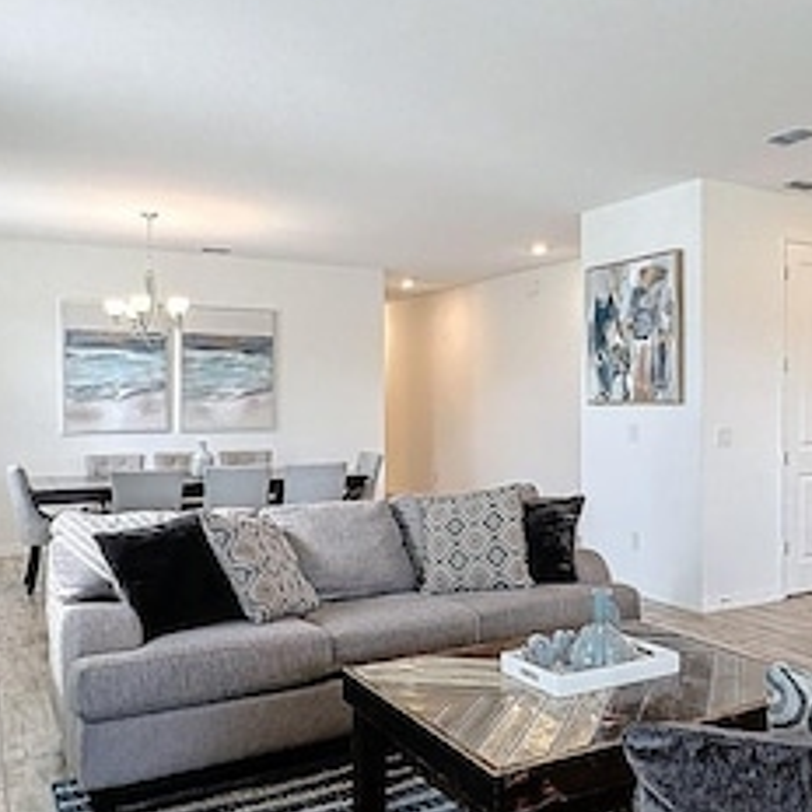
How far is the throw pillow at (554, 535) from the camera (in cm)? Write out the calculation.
Endpoints: (554, 498), (554, 584)
Physical size ≈ 38.4 cm
Size in pixels = 584 - 498 = 86 px
Focal length ≈ 940 px
Depth = focal length · physical size / size in pixels = 940 · 38.4 / 86 = 419.7 cm
